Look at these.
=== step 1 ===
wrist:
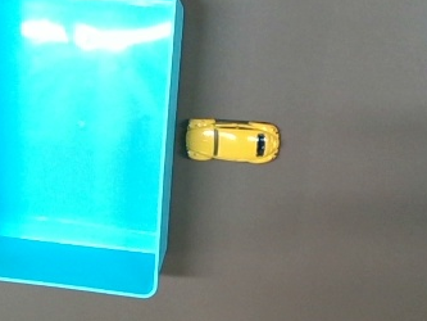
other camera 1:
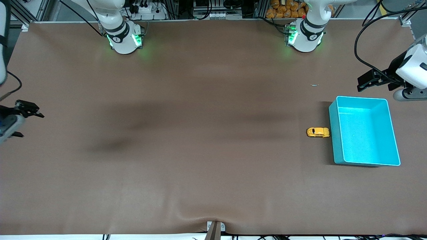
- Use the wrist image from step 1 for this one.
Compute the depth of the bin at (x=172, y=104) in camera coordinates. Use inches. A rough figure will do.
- 21 inches
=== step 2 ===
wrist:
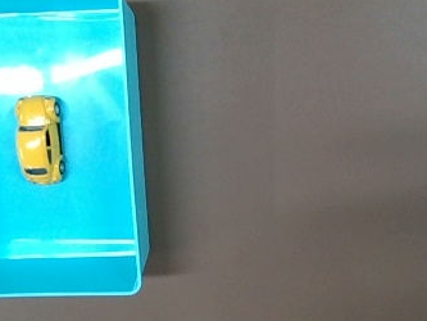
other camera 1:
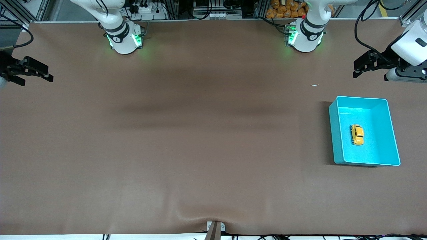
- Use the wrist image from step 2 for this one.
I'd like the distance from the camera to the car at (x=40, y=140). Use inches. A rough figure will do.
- 22 inches
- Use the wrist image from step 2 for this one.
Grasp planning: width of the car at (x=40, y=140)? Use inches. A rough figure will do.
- 2 inches
